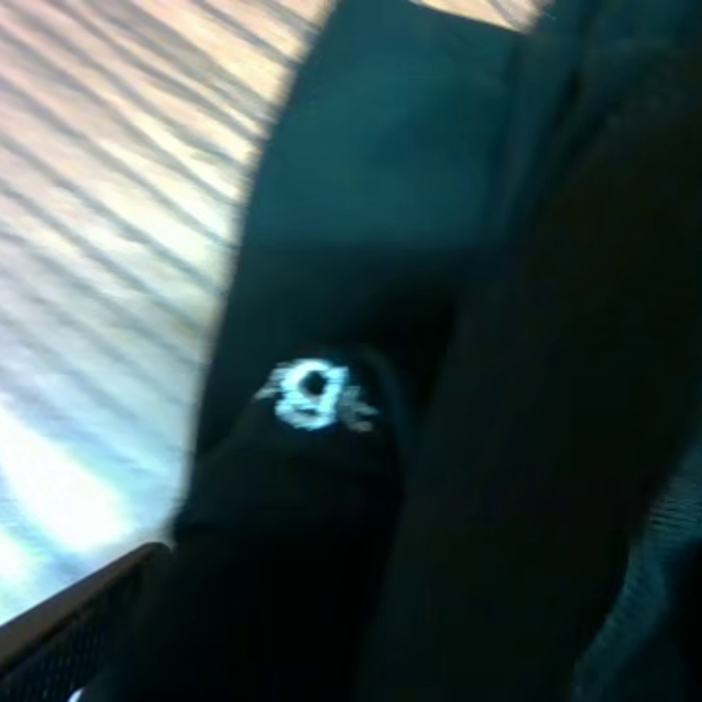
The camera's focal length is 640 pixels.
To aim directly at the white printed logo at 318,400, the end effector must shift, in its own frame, up.
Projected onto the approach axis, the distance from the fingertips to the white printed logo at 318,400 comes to 0.018 m.
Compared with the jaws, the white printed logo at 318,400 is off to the left.
